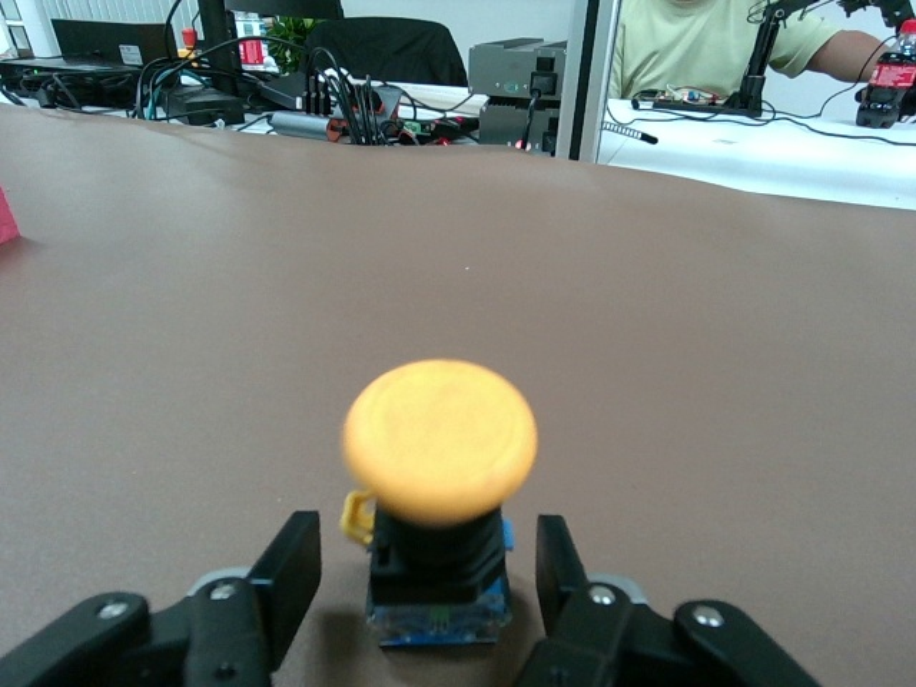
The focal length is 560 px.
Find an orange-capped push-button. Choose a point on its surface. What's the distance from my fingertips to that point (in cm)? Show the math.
Where the fingertips would meet: at (427, 559), depth ≈ 16.4 cm
Orange-capped push-button: at (440, 432), depth ≈ 11.0 cm
Forward = object depth - fingertip depth = 11.0 - 16.4 = -5.4 cm
Right of the fingertips ≈ 0.6 cm
Down from the fingertips ≈ -4.6 cm
Total distance = √(forward² + right² + down²) = √((-5.4)² + 0.6² + (-4.6)²) = 7.1 cm
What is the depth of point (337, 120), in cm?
72.6
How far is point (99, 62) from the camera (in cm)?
100.5
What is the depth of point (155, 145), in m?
0.65
